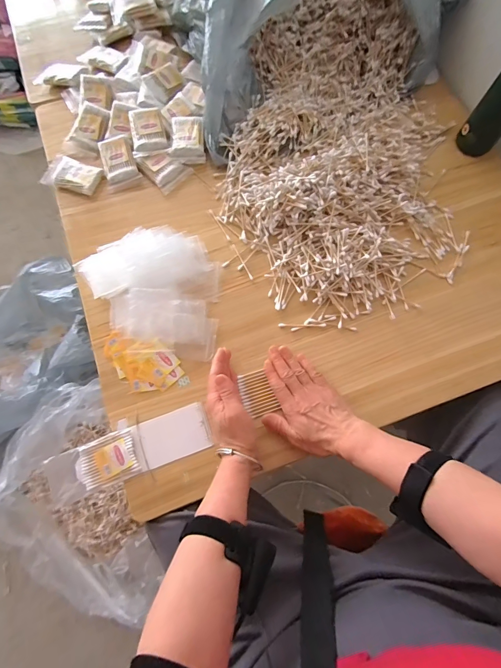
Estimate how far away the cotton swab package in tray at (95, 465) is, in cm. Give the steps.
Edge pixels: (48, 485), (141, 446)
Real size ≈ 13.3 cm
Size in the image = √((141 - 48)² + (485 - 446)²) = 101 px
Focal length ≈ 340 px
Distance from the camera = focal length × real size / size in the image = 340 × 13.3 / 101 = 44.8 cm
